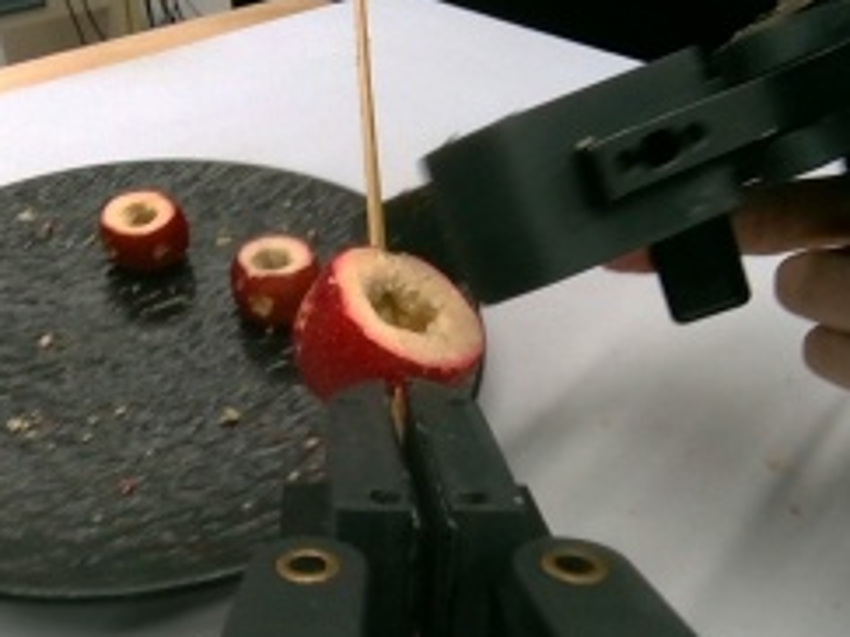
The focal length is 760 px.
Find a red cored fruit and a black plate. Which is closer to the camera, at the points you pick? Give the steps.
Red cored fruit: at (274, 267), depth ~ 25.4 cm
Black plate: at (43, 425), depth ~ 21.5 cm
Comparison: 21.5 < 25.4
Answer: black plate
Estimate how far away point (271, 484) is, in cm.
19.8
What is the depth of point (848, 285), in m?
0.158
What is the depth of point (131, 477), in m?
0.201
